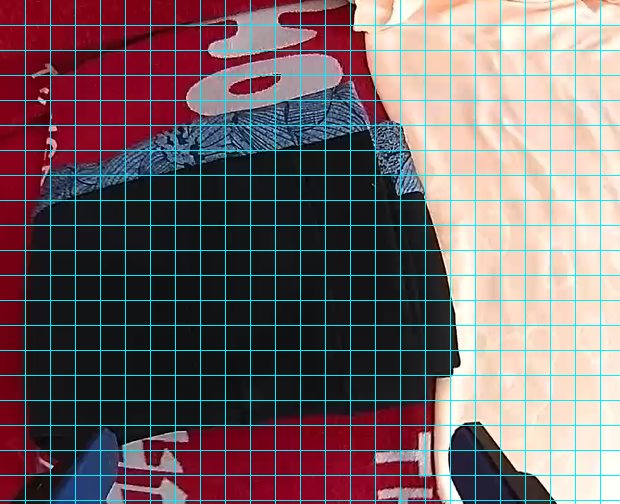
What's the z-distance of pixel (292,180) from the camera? 264 millimetres
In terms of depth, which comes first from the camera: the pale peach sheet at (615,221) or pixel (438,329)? pixel (438,329)
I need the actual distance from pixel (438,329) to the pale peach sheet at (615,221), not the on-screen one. 185 millimetres
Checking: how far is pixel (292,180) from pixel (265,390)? 122 millimetres
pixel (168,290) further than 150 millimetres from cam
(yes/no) yes
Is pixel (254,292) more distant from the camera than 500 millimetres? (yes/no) no
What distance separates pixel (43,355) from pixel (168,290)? 108 millimetres
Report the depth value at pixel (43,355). 261 millimetres
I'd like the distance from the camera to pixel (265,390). 231 millimetres
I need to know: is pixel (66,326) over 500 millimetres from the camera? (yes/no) no
